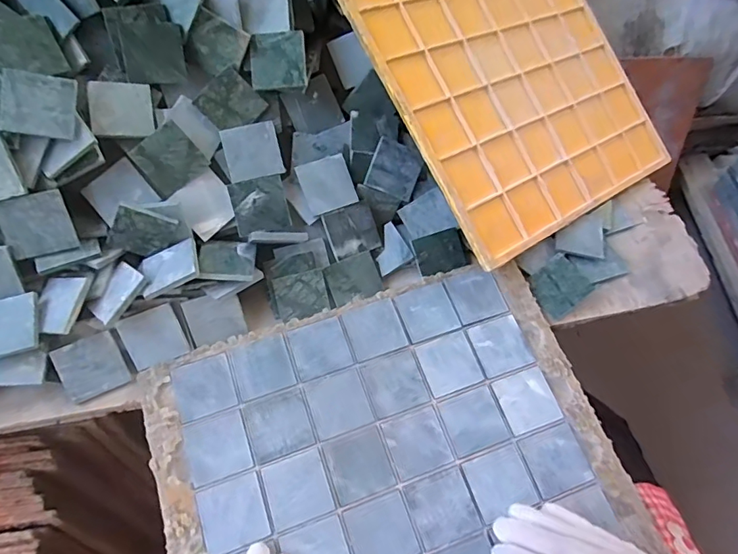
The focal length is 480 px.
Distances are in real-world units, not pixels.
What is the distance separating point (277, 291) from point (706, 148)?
1.07 meters

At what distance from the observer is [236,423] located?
1.318ft

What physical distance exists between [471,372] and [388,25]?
1.050 feet

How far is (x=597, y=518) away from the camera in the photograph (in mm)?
381

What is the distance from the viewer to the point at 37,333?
0.39 m

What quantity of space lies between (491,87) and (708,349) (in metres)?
0.72

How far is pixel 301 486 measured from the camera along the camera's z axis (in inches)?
15.20

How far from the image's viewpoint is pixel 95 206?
414 mm

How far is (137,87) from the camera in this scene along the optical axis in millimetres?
413

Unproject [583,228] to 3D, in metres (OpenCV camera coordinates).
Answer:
(0.213, -0.048, 0.482)

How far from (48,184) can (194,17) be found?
184 millimetres

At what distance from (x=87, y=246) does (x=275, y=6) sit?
0.26 metres

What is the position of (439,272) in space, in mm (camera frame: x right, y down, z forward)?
(67, -4, 462)

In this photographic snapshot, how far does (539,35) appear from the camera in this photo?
1.693 feet

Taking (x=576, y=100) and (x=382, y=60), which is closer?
(x=382, y=60)

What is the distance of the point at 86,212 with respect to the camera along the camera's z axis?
413 mm

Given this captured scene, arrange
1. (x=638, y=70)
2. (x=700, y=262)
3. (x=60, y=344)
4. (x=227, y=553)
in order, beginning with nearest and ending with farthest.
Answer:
(x=227, y=553), (x=60, y=344), (x=700, y=262), (x=638, y=70)

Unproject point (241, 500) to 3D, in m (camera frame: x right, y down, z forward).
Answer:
(-0.101, 0.176, 0.381)

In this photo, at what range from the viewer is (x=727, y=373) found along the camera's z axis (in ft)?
2.84

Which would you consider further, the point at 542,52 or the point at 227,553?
the point at 542,52

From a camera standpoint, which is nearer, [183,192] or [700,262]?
[183,192]

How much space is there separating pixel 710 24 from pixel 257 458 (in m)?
1.04

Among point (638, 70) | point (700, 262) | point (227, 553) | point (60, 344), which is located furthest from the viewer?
point (638, 70)
